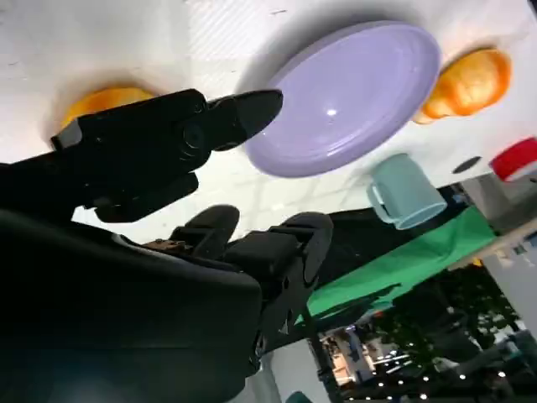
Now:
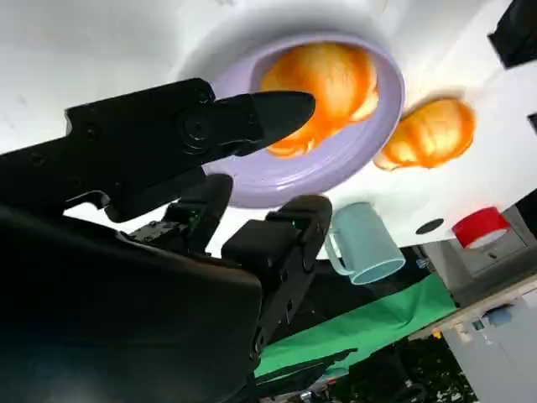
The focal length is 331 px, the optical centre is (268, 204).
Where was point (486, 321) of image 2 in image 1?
[527, 246]
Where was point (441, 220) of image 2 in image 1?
[478, 157]
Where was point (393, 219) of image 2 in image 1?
[431, 163]
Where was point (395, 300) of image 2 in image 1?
[434, 236]
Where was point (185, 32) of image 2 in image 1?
[247, 45]
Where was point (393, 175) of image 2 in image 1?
[430, 127]
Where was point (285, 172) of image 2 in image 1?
[331, 140]
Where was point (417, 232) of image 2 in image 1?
[454, 172]
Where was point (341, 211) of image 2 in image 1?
[382, 165]
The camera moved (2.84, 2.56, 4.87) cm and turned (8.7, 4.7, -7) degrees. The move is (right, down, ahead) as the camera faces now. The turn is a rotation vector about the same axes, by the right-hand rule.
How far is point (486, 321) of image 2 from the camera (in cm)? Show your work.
Same point in image 1: (527, 246)
Lens distortion: small
Corrected for the turn = (527, 246) rotated by (-8.7, -4.7, 7) degrees = (485, 324)
Parallax in y = 324 - 321 = 3 px, too small to triangulate
Depth by eye: about 221.4 cm
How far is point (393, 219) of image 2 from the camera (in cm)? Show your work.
Same point in image 1: (431, 163)
Lens distortion: small
Corrected for the turn = (431, 163) rotated by (-8.7, -4.7, 7) degrees = (399, 232)
Parallax in y = 232 - 219 = 13 px
Pixels from centre = 232 - 204 = 28 px
Depth = (focal length * move down - pixels from centre * move ahead) / parallax = (331 * 2.56 - 28 * 4.87) / 13 = (847.36 - 136.36) / 13 = 711 / 13 = 54.7 cm
